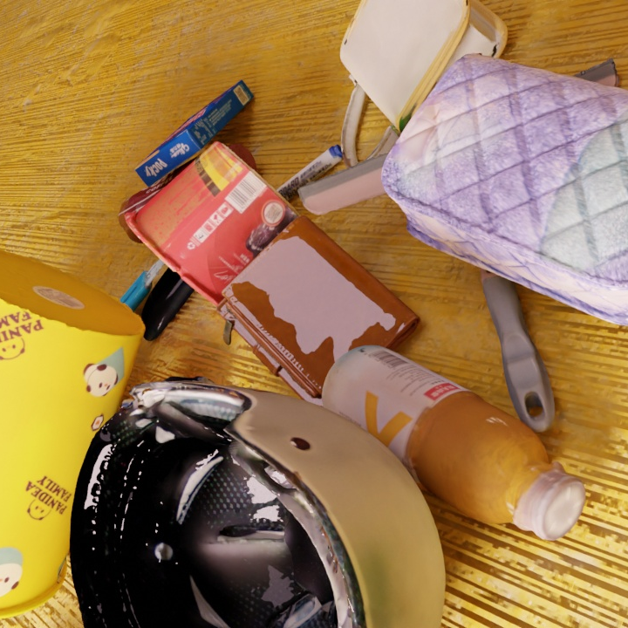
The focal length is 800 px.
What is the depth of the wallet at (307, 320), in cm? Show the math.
Endpoints: (279, 234), (392, 347)
True size ~ 12.2 cm
Size in pixels = sqrt((392 - 279)**2 + (347 - 234)**2) = 160 px
Distance = focal length * true size / size in pixels = 800 * 12.2 / 160 = 61.0 cm
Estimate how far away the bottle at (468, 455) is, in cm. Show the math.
Endpoints: (333, 364), (574, 524)
True size ~ 18.1 cm
Size in pixels = sqrt((574 - 333)**2 + (524 - 364)**2) = 289 px
Distance = focal length * true size / size in pixels = 800 * 18.1 / 289 = 50.1 cm
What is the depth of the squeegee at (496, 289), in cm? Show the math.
Endpoints: (613, 60), (539, 432)
True size ~ 25.9 cm
Size in pixels = sqrt((613 - 539)**2 + (432 - 60)**2) = 379 px
Distance = focal length * true size / size in pixels = 800 * 25.9 / 379 = 54.7 cm
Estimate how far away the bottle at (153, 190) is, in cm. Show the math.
Endpoints: (121, 227), (247, 148)
True size ~ 16.1 cm
Size in pixels = sqrt((247 - 121)**2 + (227 - 148)**2) = 149 px
Distance = focal length * true size / size in pixels = 800 * 16.1 / 149 = 86.4 cm
